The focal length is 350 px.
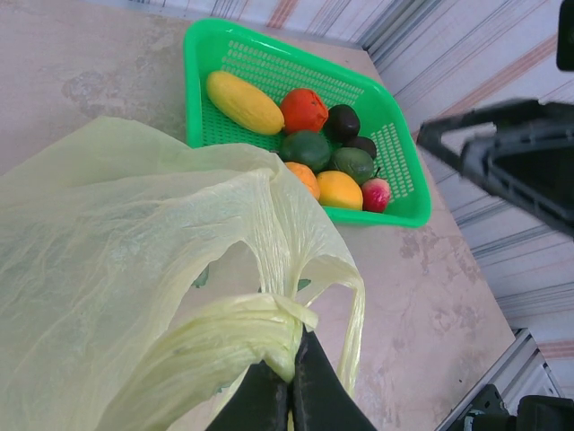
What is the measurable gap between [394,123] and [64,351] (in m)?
0.55

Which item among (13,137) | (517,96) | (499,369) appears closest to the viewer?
(13,137)

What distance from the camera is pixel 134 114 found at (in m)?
0.43

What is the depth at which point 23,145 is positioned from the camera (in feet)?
1.15

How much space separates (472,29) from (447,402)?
696 mm

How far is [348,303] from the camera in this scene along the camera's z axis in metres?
0.50

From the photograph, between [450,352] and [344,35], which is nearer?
[450,352]

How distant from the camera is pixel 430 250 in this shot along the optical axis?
25.51 inches

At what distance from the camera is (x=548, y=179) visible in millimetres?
170

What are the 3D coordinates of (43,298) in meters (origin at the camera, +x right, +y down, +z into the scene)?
(-0.177, 0.063, 0.255)

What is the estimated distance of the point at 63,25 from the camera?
429 mm

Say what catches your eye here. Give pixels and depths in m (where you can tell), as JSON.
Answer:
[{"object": "red apple", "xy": [377, 193], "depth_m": 0.539}, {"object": "bunched handle strip", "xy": [223, 336]}, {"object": "red-orange fruit", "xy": [305, 109], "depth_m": 0.512}, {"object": "dark mangosteen", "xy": [342, 121], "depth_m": 0.572}]

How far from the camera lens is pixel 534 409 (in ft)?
1.45

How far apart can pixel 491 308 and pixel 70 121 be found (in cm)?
76.5

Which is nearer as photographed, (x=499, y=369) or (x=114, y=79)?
(x=114, y=79)

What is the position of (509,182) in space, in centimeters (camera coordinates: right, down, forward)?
(11.3, -1.5, 17.2)

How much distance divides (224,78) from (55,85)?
196 mm

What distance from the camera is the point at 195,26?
1.361 ft
